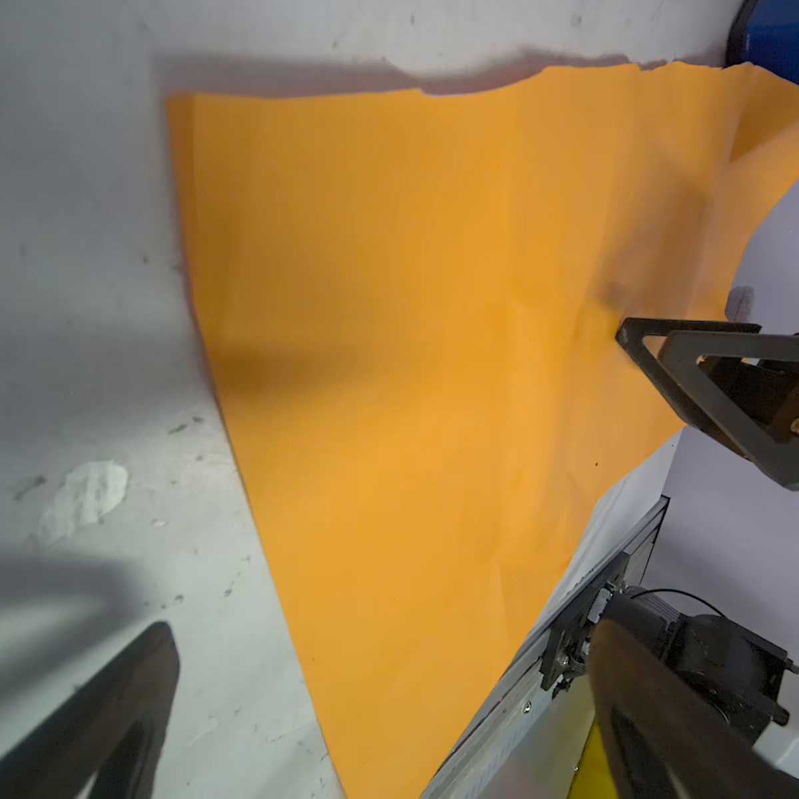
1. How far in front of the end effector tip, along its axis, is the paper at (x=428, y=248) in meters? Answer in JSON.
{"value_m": 0.070}
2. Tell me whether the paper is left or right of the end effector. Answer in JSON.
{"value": "right"}
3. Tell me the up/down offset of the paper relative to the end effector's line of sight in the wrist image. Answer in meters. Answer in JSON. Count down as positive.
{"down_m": -0.065}
